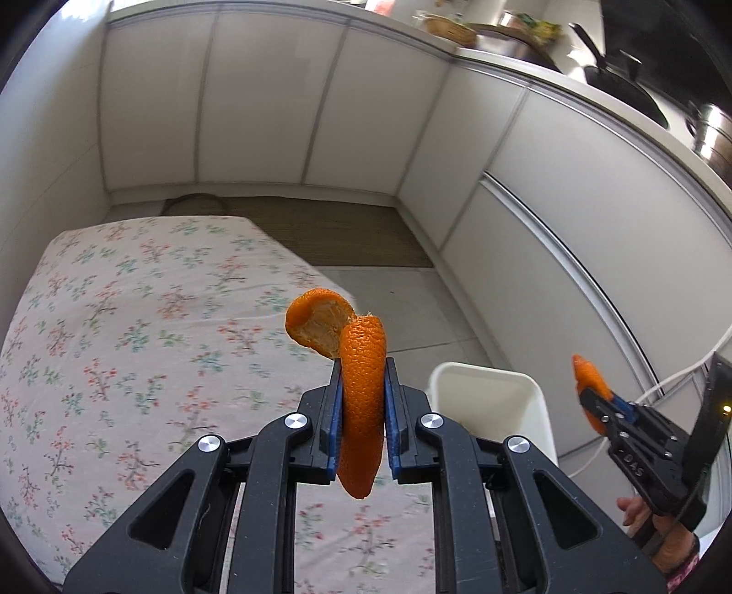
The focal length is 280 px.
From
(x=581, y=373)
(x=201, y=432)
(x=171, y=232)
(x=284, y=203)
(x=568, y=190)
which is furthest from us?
(x=284, y=203)

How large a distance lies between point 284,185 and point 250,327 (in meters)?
0.808

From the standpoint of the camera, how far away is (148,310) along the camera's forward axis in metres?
0.288

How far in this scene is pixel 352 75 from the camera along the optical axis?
70.1cm

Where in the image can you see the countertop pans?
(627,96)

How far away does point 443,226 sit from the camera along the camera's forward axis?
895mm

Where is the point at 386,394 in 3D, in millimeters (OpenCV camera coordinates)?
(7, 34, 95)

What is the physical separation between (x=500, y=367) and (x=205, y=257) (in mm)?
759

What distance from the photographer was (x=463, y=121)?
73.7 centimetres

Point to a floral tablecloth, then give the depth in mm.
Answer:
(137, 347), 255 mm

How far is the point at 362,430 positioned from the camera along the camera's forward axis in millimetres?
95

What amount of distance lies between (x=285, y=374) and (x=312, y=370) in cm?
3.3

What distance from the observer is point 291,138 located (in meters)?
0.824

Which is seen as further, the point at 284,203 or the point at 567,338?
the point at 284,203

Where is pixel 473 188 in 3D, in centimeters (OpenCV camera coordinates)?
(31.9, -32.8, 75.2)

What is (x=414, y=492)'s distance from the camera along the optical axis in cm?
24.9

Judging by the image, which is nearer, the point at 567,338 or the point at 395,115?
the point at 567,338

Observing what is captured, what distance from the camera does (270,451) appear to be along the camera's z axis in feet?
0.207

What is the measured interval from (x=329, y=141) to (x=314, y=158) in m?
0.084
